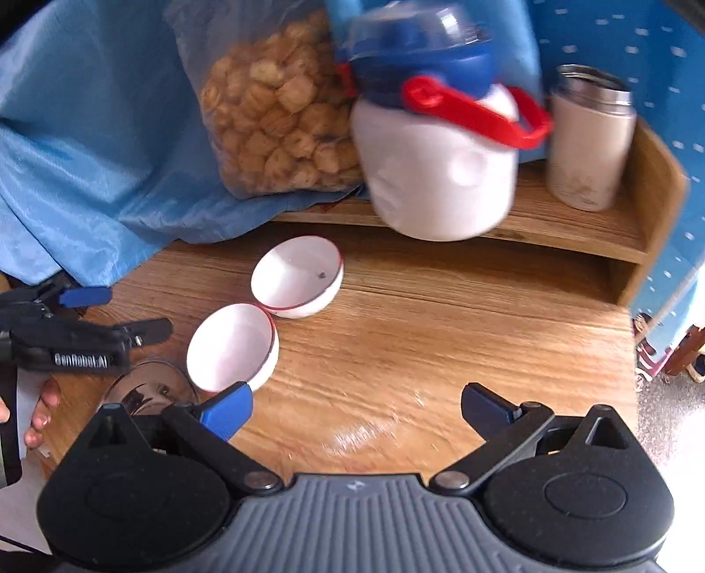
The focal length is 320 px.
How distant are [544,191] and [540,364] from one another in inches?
5.61

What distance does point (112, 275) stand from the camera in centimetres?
41.8

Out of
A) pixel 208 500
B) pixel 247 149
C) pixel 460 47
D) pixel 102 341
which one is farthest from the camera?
pixel 247 149

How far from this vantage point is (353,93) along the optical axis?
176mm

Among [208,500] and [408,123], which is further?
[408,123]

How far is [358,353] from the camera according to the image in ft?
0.87

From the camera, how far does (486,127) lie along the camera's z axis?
0.14 metres

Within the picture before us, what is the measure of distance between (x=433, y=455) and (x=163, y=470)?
18.9 centimetres

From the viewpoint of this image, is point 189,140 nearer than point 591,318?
No

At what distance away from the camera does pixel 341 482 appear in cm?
5.6

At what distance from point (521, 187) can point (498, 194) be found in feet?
0.24

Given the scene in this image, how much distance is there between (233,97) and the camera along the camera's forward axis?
215 mm

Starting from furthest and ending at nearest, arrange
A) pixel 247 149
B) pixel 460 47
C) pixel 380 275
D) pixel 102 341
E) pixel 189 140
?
pixel 189 140 → pixel 380 275 → pixel 247 149 → pixel 102 341 → pixel 460 47

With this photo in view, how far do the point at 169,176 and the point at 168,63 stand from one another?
0.17 m

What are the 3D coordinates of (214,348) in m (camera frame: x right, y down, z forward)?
(-0.127, 0.038, 0.270)

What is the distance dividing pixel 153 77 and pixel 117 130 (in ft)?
0.31

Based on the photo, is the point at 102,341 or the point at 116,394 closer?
the point at 102,341

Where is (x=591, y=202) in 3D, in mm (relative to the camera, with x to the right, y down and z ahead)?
(185, -82, 200)

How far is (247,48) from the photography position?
0.20m

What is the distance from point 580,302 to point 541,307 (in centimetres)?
4.0

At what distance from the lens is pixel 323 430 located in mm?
231

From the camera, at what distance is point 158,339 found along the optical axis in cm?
21.0

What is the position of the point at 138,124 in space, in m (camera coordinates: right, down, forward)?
(-0.277, -0.229, 0.296)
